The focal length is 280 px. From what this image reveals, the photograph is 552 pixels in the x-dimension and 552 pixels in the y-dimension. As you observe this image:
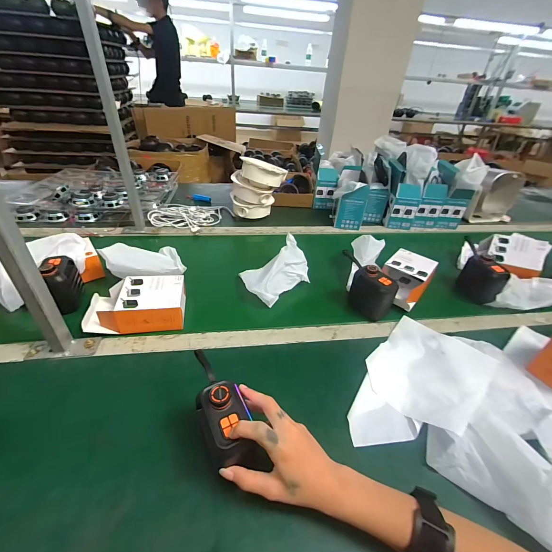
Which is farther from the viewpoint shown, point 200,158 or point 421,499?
point 200,158

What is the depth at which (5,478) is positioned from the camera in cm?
34.1

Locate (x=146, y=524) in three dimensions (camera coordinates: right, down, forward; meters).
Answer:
(-0.144, 0.275, 0.315)

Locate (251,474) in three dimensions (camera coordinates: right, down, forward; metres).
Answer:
(-0.027, 0.215, 0.307)

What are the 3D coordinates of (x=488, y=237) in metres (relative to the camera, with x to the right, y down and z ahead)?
(0.608, -0.113, 0.783)

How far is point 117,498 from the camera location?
333mm

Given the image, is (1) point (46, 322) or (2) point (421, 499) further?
(1) point (46, 322)

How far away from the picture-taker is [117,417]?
0.405 m

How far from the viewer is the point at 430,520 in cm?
28.0

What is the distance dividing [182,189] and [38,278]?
1.594m

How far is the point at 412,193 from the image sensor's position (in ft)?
2.957

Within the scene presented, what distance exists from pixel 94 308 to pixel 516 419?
29.57 inches

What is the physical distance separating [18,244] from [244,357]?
36.3 centimetres

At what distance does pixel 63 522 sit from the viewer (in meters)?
0.312

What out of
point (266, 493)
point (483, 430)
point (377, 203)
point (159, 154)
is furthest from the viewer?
point (159, 154)

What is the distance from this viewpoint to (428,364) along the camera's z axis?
0.499 meters

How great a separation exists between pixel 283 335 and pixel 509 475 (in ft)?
1.202

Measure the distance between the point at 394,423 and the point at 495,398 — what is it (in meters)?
0.173

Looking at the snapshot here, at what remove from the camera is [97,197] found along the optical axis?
902 millimetres

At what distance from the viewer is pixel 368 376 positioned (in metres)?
0.475

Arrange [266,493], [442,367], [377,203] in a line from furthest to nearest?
[377,203] > [442,367] > [266,493]

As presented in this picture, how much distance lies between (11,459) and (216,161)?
229.5 centimetres

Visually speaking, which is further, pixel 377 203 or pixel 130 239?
pixel 377 203
